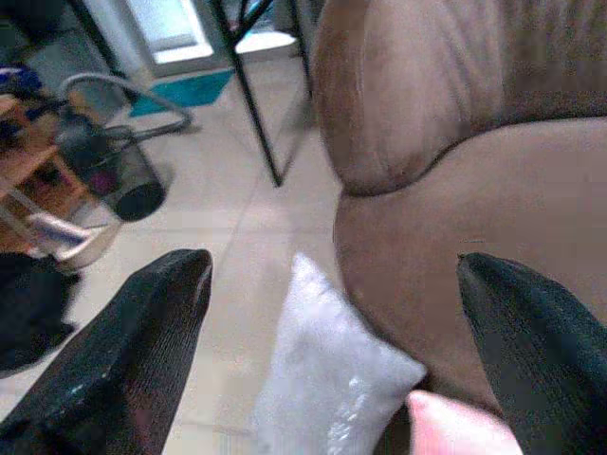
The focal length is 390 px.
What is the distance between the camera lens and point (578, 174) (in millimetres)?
531

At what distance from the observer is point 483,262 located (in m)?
0.09

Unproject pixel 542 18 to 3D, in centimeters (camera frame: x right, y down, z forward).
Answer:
(35.3, -31.4, 57.4)

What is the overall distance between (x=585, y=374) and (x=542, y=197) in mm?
534

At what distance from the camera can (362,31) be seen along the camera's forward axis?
0.51 metres

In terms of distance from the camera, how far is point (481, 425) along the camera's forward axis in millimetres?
400

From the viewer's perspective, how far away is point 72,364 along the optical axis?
0.199ft

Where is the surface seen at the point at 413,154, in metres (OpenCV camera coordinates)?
(0.160, -0.109, 0.585)

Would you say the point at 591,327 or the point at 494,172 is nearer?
the point at 591,327

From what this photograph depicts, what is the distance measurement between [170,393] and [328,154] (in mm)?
527

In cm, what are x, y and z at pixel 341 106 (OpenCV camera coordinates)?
(4.7, -16.6, 53.0)

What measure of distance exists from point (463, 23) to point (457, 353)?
47.4 cm

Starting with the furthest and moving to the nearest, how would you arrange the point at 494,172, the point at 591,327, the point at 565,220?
the point at 494,172, the point at 565,220, the point at 591,327

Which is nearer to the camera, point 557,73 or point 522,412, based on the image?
point 522,412

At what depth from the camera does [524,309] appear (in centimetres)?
7.3

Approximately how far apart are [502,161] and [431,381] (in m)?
0.35

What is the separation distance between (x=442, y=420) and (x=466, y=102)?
18.81 inches

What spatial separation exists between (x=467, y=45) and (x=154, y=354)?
65.7cm

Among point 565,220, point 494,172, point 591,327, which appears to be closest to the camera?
point 591,327

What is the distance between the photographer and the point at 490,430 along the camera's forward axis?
15.56 inches

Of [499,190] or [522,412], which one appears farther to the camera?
[499,190]

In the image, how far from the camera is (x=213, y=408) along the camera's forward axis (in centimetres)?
82.5

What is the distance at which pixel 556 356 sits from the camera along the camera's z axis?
6.3cm
